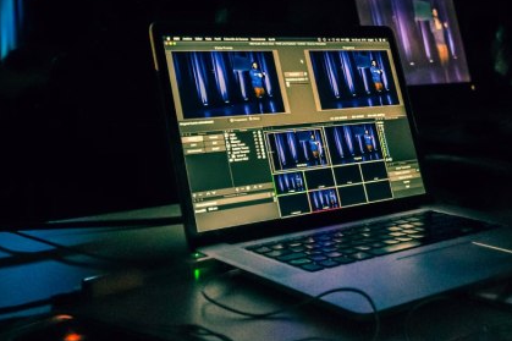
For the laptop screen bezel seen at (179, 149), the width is 308 mm.
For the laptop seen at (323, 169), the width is 295 mm.
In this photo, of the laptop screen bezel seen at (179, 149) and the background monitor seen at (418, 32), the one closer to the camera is the laptop screen bezel.
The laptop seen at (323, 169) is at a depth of 1129 mm.
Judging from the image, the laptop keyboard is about 246 mm long.
